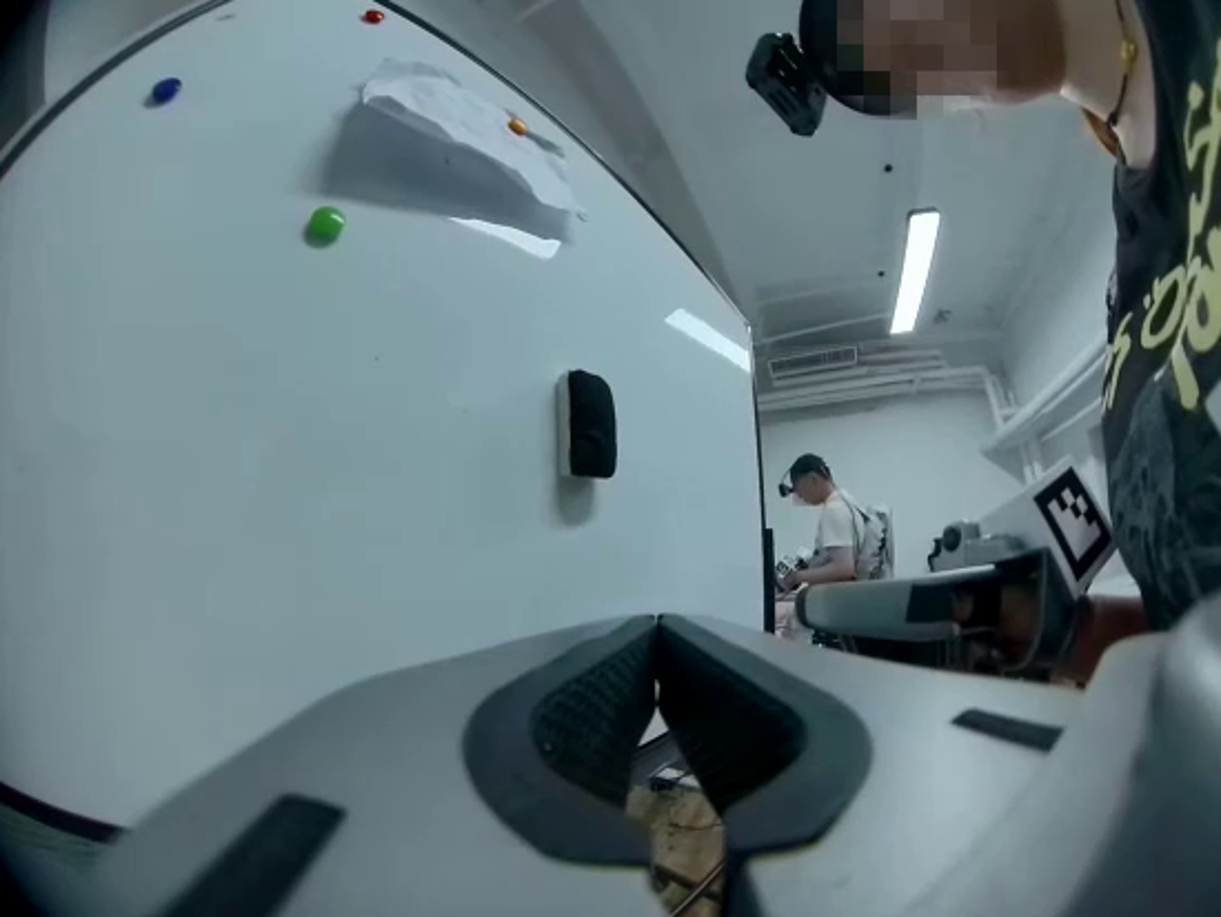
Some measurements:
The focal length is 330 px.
Q1. What gripper opening do I need for the black whiteboard eraser at (584, 396)?
1: 1.3 inches
2: 2.2 inches
3: 0.8 inches
A1. 2

Q2. Estimate the actual length of the black whiteboard eraser at (584, 396).
1: 9.7 inches
2: 6.2 inches
3: 4.0 inches
A2. 3

